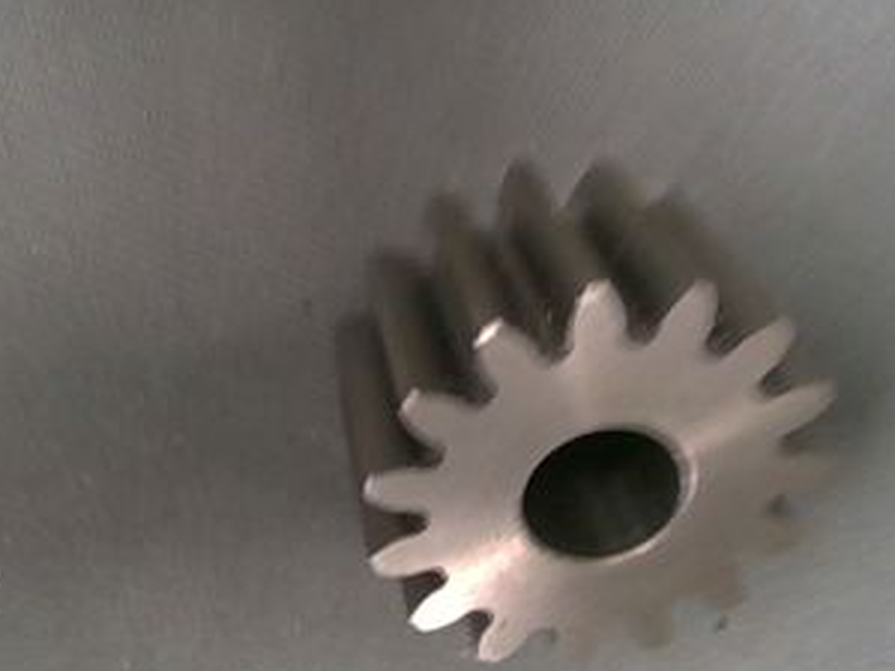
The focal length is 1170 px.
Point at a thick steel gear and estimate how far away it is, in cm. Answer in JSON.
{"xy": [573, 405], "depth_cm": 9.9}
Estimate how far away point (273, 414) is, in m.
0.126
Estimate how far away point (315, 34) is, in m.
0.106
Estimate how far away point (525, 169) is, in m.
0.116
